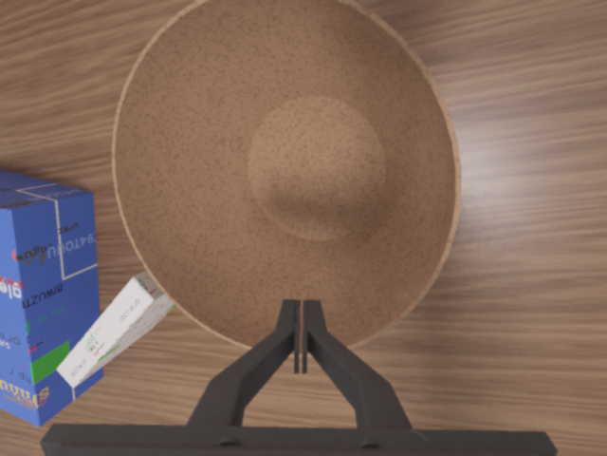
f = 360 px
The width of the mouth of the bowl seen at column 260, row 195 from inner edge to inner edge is 172 millimetres.
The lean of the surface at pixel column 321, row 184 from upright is 90 deg.
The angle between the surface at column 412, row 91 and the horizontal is 71 deg.
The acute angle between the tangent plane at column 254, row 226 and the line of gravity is 35 deg.
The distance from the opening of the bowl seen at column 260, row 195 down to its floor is 87 millimetres.
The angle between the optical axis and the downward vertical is 24 deg.
